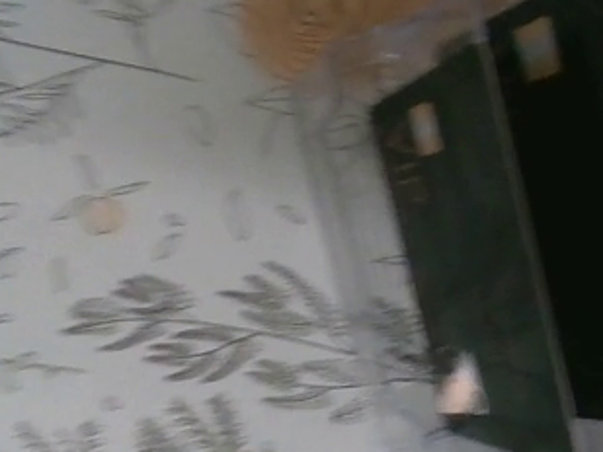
1. Please tell me the depth of the point at x=442, y=343 as seen from the camera.
Options: 36 cm | 19 cm | 67 cm
19 cm
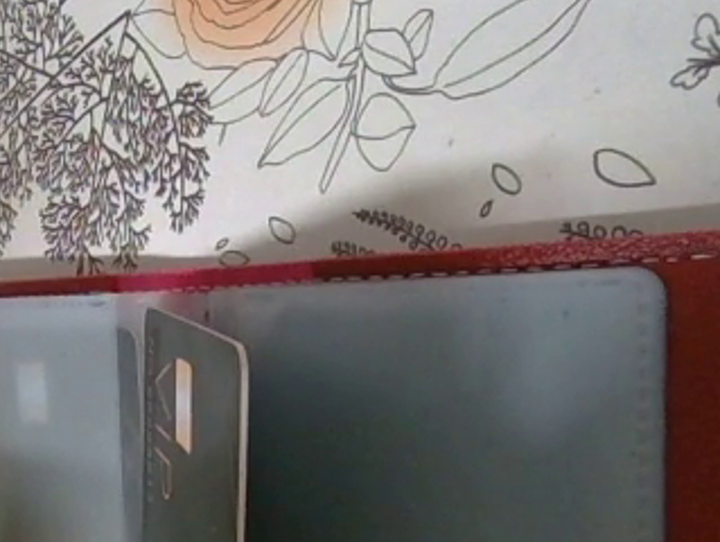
2. Please tell me the depth of the point at x=134, y=536 as seen from the camera.
Options: 7 cm | 13 cm
13 cm
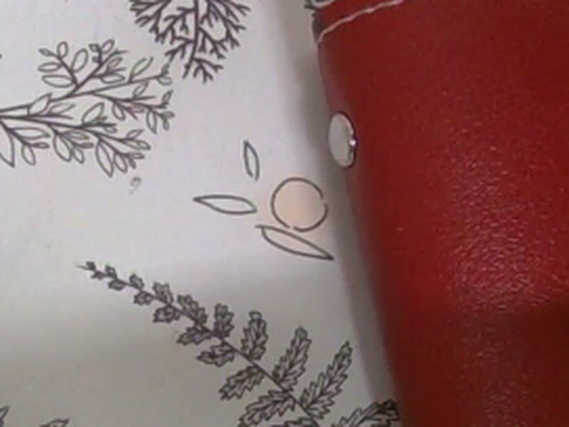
3. Please tell me the depth of the point at x=116, y=398 as seen from the camera.
Options: 5 cm | 10 cm | 20 cm
10 cm
